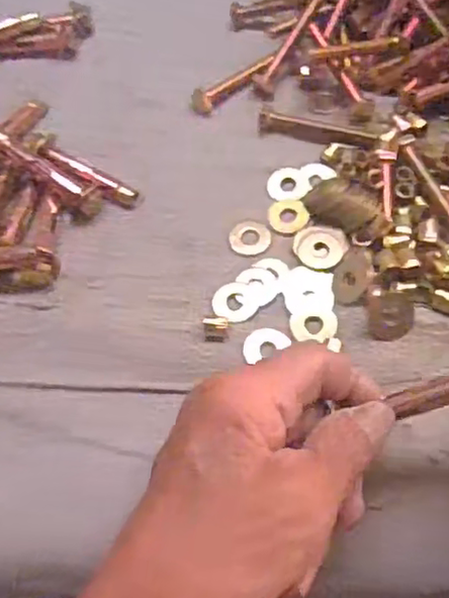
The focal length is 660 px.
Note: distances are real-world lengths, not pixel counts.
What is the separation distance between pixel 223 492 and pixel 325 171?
19.3cm

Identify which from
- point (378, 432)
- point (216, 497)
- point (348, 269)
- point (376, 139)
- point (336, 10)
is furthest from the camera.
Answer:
point (336, 10)

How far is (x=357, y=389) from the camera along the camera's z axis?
0.244m

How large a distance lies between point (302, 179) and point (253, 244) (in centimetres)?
4.6

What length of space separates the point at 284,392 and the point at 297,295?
0.092m

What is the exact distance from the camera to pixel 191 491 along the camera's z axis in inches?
7.90

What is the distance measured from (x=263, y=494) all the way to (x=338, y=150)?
0.198 m

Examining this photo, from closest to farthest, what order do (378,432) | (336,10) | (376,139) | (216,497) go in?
(216,497)
(378,432)
(376,139)
(336,10)

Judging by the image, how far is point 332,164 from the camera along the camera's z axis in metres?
0.340

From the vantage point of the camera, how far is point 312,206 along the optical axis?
32.9 cm

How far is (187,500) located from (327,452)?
0.047 metres

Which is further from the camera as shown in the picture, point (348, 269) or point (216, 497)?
point (348, 269)

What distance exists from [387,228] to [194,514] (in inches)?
6.60

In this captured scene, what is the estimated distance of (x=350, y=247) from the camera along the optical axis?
31.2 centimetres

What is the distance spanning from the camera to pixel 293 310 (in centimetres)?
30.3

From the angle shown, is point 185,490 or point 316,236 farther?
point 316,236

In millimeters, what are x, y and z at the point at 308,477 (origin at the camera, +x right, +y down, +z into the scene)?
(27, 56, 209)

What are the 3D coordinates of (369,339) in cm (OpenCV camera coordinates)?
(6.4, 1.8, 29.0)

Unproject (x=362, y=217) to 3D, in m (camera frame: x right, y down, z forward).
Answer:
(0.066, -0.039, 0.312)

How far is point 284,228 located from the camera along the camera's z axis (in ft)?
1.073

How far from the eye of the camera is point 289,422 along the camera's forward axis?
220 mm

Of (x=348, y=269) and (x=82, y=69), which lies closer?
(x=348, y=269)

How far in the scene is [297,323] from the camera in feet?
0.981
